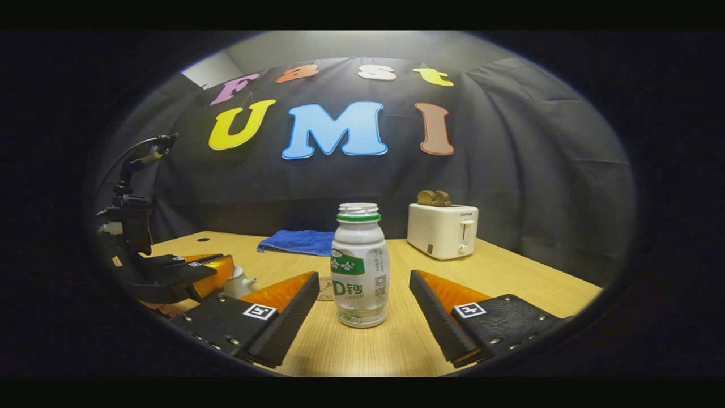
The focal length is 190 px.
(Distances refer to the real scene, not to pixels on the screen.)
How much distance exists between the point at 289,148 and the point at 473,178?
66.4 cm

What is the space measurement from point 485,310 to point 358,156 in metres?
0.584

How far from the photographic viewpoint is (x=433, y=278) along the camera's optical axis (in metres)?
0.127

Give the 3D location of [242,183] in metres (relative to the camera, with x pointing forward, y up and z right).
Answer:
(0.598, 0.164, -0.438)

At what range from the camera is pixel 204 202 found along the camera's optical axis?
0.620 metres

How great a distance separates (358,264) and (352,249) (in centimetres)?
1.6

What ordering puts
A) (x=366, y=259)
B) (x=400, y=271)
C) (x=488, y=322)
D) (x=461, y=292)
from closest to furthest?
(x=488, y=322), (x=461, y=292), (x=366, y=259), (x=400, y=271)

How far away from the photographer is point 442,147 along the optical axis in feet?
1.832

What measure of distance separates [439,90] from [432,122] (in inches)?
8.39

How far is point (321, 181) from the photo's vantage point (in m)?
0.589

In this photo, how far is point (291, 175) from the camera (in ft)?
1.918

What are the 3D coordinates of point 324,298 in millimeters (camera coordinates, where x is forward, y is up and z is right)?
(251, -128, -50)

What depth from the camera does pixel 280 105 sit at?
0.539m

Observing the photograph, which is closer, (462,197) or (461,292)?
(461,292)

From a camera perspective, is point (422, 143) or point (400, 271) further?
point (422, 143)

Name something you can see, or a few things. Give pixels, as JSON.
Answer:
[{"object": "water bottle", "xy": [360, 266]}, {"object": "white teapot", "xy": [238, 282]}]

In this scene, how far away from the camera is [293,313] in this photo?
0.087 m

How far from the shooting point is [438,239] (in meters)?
0.406
